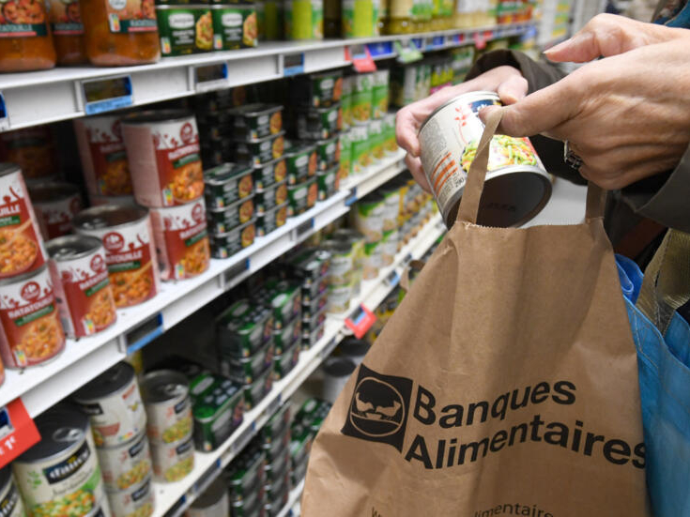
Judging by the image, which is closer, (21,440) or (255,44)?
(21,440)

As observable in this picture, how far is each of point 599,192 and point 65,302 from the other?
0.94 metres

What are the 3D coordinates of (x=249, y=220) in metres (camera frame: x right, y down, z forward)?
(-0.26, -0.10, 1.54)

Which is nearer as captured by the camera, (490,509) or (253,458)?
(490,509)

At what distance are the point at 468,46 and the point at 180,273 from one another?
2403mm

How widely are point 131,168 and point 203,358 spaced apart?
751 mm

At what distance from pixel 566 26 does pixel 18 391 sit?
5.82 metres

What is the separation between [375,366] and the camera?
0.68m

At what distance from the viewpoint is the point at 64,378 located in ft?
3.38

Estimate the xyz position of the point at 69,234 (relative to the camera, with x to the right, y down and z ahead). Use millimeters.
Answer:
(-600, -53, 1229)

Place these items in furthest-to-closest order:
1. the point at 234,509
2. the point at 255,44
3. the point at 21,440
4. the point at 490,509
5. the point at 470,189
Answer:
the point at 234,509, the point at 255,44, the point at 21,440, the point at 490,509, the point at 470,189

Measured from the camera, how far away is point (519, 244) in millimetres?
598

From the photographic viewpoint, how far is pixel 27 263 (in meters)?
0.96

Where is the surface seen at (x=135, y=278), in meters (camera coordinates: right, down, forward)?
(-0.44, 0.04, 1.19)

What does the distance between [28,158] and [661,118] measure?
124 cm

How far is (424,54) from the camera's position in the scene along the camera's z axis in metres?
2.98

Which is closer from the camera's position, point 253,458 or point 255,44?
point 255,44

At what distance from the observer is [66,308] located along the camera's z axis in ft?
3.47

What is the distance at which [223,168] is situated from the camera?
1.51 meters

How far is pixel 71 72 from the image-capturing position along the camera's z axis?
914 mm

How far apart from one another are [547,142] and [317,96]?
1.01 meters

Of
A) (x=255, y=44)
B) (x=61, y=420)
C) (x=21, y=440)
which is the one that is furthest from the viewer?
(x=255, y=44)

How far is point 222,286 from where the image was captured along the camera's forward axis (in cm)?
143
